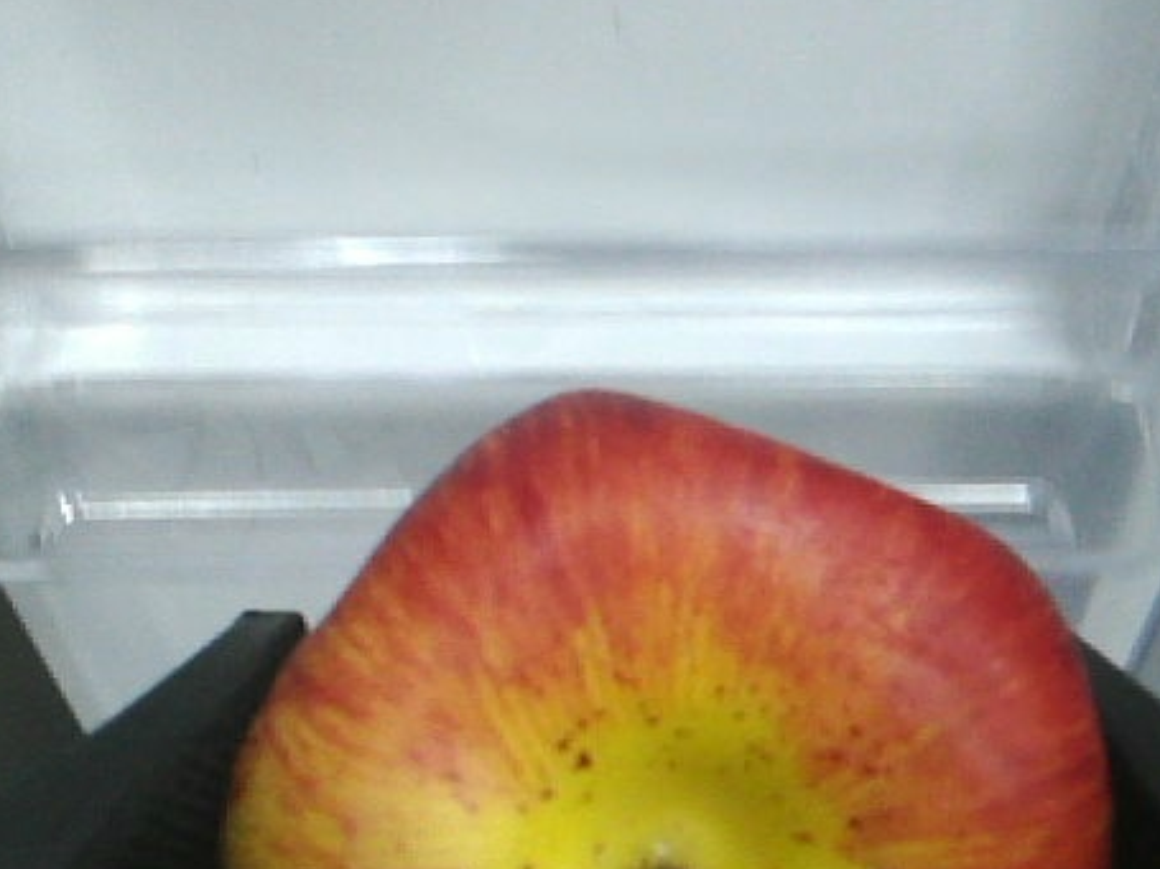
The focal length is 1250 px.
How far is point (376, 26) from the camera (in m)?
0.297
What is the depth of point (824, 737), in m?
0.085
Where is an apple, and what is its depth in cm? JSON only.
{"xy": [689, 737], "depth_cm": 8.6}
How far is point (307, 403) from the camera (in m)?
0.301
